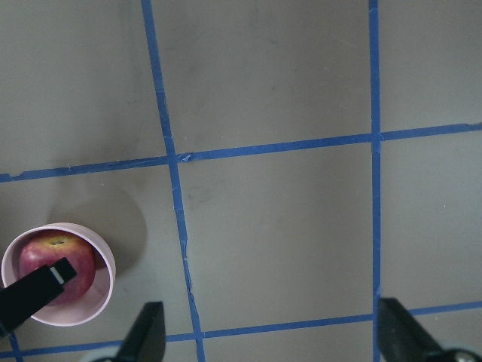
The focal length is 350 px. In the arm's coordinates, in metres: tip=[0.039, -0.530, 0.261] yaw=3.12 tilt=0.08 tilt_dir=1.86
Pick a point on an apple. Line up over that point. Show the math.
Apple: pixel (50, 245)
Spot straight below the gripper: (248, 191)
Error right in the picture ≈ -0.213 m
Error up in the picture ≈ -0.043 m
Picture right, in the arm's axes = (cos(yaw), sin(yaw)) = (cos(3.12), sin(3.12)) = (-1.000, 0.022)
Picture up, in the arm's axes = (-sin(yaw), cos(yaw)) = (-0.022, -1.000)
Move = error right × picture right + error up × picture up = -0.213 × (-1.000, 0.022) + (-0.043) × (-0.022, -1.000) = (0.214, 0.038) m
Target = tip + move = (0.039, -0.530) + (0.214, 0.038) = (0.253, -0.492) m
Length of the move = √(0.214² + 0.038²) = 0.217 m
Lined up to begin with (within 0.02 m)? 0.217 ≥ 0.02, so no
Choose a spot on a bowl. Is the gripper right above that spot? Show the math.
Bowl: pixel (77, 312)
Spot straight below the gripper: (248, 191)
Error right in the picture ≈ -0.203 m
Error up in the picture ≈ -0.132 m
Picture right, in the arm's axes = (cos(yaw), sin(yaw)) = (cos(3.12), sin(3.12)) = (-1.000, 0.022)
Picture up, in the arm's axes = (-sin(yaw), cos(yaw)) = (-0.022, -1.000)
Move = error right × picture right + error up × picture up = -0.203 × (-1.000, 0.022) + (-0.132) × (-0.022, -1.000) = (0.206, 0.128) m
Target = tip + move = (0.039, -0.530) + (0.206, 0.128) = (0.245, -0.402) m
Length of the move = √(0.206² + 0.128²) = 0.243 m
Lined up (within 0.02 m)? 0.243 ≥ 0.02, so no
